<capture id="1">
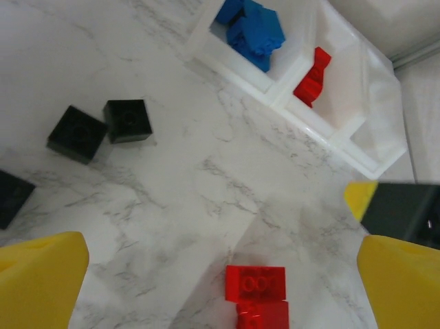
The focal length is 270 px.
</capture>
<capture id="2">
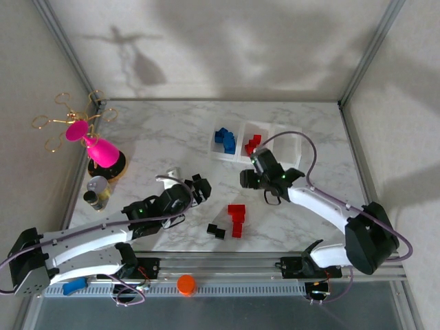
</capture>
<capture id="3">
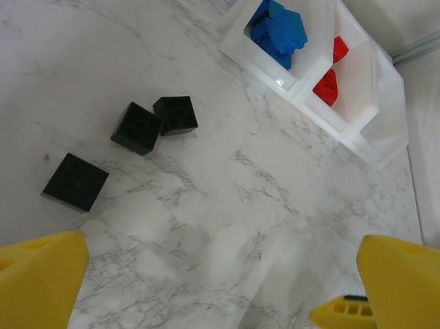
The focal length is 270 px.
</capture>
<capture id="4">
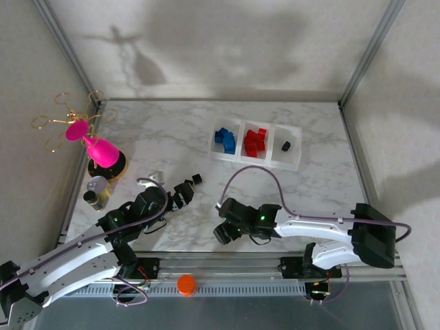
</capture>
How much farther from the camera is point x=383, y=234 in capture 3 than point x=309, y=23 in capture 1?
16.7cm
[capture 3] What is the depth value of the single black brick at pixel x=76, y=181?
18.6cm
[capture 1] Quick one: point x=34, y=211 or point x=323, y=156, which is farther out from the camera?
point x=323, y=156
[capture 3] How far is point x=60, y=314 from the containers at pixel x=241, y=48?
28.7cm
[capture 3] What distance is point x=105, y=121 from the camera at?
22.8cm
